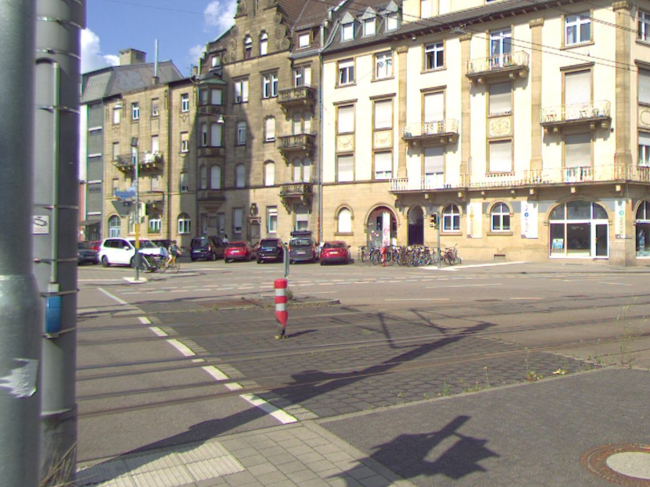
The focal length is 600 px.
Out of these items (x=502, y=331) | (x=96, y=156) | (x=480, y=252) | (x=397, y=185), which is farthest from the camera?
(x=96, y=156)

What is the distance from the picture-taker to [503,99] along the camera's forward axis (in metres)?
37.1

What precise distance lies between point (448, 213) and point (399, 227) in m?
3.98

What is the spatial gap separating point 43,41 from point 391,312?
8505mm

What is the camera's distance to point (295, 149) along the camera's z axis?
48699mm

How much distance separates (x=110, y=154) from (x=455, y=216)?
38669mm

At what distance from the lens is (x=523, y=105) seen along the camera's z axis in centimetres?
3594

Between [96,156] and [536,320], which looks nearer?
[536,320]

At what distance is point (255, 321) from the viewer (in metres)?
10.1

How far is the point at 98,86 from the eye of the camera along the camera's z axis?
6757 cm

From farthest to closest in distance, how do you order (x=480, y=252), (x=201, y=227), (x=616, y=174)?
1. (x=201, y=227)
2. (x=480, y=252)
3. (x=616, y=174)

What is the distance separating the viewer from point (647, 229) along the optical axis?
112 feet

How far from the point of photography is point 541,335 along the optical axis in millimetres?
8335

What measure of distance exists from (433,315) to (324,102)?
38051 mm

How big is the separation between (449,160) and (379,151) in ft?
19.9

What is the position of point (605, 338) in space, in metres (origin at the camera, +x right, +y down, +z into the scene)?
(3.94, 1.30, 8.01)

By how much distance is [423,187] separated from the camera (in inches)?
1571

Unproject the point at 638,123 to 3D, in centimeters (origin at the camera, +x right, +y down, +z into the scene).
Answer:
(1822, -673, 3267)

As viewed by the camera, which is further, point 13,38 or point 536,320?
point 536,320

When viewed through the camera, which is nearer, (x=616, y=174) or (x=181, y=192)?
(x=616, y=174)

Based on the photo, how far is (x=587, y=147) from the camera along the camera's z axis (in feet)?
109

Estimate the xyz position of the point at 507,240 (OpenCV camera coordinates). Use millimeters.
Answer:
(11500, -166, 36710)

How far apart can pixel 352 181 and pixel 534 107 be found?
48.7ft
